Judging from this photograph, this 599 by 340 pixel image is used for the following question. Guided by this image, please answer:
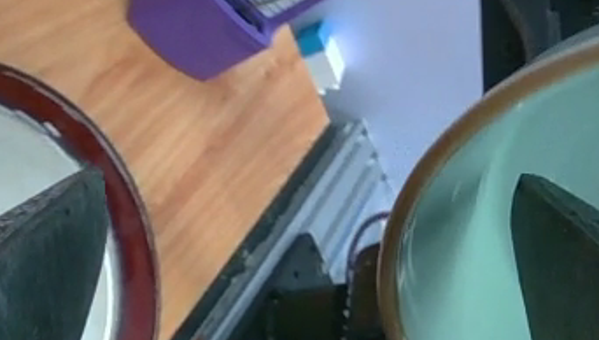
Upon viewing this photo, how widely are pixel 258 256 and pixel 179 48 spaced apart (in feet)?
0.599

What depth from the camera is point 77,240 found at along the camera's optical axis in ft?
0.423

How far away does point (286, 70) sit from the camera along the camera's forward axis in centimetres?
71.2

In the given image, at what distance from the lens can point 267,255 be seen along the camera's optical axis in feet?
2.044

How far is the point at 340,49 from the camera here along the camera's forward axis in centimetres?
81.9

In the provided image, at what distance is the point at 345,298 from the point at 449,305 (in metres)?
0.400

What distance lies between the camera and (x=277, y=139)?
0.673m

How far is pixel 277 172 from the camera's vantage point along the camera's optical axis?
2.170ft

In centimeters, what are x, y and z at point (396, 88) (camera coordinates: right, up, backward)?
(10.6, 9.0, -82.1)

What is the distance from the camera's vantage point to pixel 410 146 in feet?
2.791

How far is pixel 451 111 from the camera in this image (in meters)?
0.813

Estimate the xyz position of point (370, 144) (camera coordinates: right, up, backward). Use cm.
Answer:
(8.0, 3.0, -85.7)

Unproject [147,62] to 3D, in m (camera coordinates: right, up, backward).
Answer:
(-0.107, 0.077, -0.532)

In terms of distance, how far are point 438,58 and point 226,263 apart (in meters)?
0.342

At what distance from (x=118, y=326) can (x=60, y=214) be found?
0.900 ft

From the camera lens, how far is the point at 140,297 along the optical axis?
387 mm

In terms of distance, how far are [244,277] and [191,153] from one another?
0.108 metres
